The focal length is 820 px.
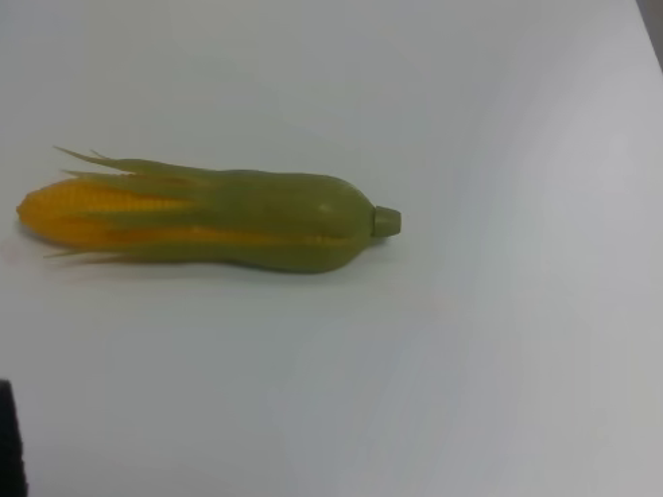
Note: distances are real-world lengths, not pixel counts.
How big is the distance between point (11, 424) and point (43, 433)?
11.57 inches

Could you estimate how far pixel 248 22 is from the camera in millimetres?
558

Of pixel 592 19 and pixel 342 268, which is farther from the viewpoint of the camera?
pixel 592 19

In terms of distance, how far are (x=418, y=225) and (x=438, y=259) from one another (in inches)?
0.98

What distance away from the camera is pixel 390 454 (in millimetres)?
384

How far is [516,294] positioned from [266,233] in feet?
0.447

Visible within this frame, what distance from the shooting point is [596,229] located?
1.502 feet

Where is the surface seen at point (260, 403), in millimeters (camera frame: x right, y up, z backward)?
(-34, -75, -399)

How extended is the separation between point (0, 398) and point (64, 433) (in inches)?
11.69

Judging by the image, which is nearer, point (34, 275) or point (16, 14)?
point (34, 275)

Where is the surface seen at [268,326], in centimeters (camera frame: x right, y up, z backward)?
(-3.2, -4.0, -42.4)

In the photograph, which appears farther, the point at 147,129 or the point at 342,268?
the point at 147,129

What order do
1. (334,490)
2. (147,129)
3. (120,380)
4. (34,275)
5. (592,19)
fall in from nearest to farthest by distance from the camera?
(334,490) → (120,380) → (34,275) → (147,129) → (592,19)

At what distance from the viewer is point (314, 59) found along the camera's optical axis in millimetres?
537

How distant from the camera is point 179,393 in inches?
15.83

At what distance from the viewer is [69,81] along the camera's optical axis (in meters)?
0.524

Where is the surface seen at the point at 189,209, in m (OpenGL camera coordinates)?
(-0.073, 0.020, -0.421)

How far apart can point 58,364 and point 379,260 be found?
0.172 meters

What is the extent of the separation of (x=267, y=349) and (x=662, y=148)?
0.877 feet

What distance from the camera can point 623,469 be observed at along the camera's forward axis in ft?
1.244

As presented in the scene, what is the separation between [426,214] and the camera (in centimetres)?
46.5

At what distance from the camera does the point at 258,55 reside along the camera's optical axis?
0.540 m

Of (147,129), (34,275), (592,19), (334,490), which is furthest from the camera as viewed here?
(592,19)
